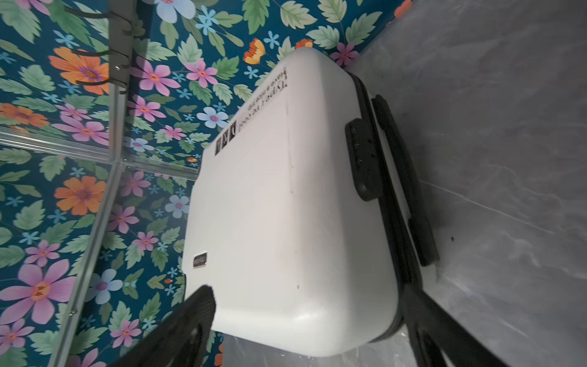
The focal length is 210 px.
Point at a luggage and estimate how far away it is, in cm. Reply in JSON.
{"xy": [310, 241], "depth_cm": 16.6}
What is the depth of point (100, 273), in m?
0.621
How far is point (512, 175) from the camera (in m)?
0.227
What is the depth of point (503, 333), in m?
0.210
